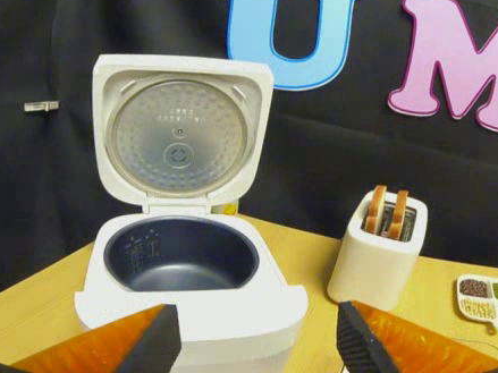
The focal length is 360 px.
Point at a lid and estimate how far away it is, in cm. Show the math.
Location: (178, 107)
Edges: (94, 131), (263, 135)
Size in the image = √((263 - 94)² + (135 - 131)²) = 169 px
True size ≈ 24.2 cm
Depth = focal length · true size / size in the image = 360 · 24.2 / 169 = 51.6 cm
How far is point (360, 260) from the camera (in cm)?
51.2
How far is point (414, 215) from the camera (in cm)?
55.9
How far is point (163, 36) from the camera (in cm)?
85.5
